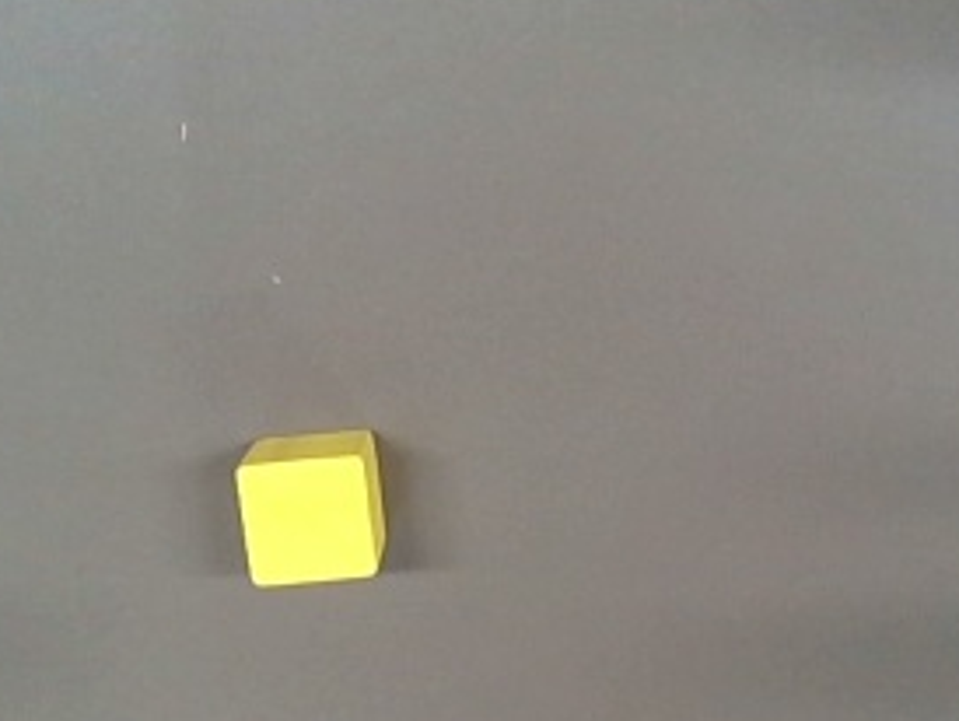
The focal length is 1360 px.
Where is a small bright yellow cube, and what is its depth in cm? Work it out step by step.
Position in the image: (309, 488)
Edges: (244, 516), (379, 501)
Size in pixels = sqrt((379 - 244)^2 + (516 - 501)^2) = 136 px
True size ≈ 5.3 cm
Distance from the camera = focal length * true size / size in pixels = 1360 * 5.3 / 136 = 53.0 cm
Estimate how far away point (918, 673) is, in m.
0.598
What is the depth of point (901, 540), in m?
0.582
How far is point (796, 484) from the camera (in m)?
0.575
